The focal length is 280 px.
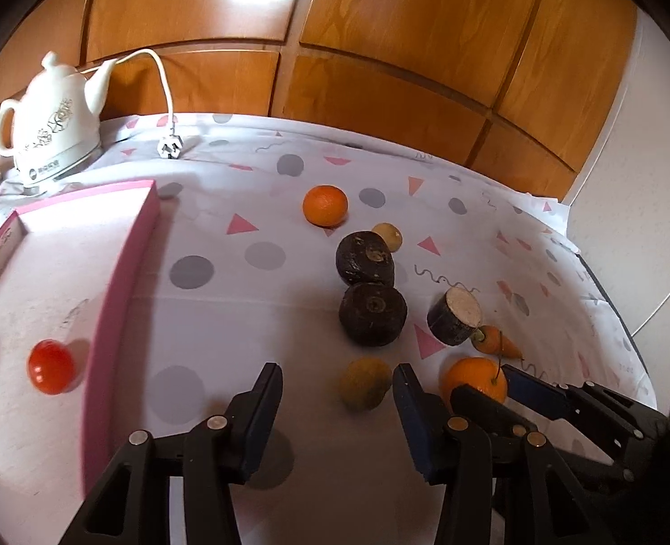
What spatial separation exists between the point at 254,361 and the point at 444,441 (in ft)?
0.338

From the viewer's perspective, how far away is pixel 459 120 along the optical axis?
0.430 meters

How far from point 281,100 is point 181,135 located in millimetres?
168

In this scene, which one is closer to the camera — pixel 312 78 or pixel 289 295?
pixel 289 295

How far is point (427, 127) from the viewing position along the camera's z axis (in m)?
0.439

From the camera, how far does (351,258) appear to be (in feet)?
0.613

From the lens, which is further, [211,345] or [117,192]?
[117,192]

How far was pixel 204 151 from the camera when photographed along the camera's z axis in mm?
311

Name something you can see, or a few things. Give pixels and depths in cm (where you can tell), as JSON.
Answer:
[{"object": "white patterned cloth", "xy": [259, 324], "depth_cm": 15.4}, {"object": "tabletop", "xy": [232, 324], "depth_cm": 14.9}, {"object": "white ceramic electric kettle", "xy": [47, 117]}]

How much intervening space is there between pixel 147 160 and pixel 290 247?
208 mm

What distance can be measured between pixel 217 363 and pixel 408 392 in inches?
3.77

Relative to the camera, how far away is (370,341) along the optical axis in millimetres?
157

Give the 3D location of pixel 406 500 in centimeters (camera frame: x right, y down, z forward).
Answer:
(3.5, 11.0, 9.7)

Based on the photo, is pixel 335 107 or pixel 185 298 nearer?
pixel 185 298

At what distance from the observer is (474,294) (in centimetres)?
23.5

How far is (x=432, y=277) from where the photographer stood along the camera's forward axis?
0.783ft

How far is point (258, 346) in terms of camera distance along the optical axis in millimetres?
143

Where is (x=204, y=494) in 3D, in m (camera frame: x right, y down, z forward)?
(-0.031, 0.051, 0.043)
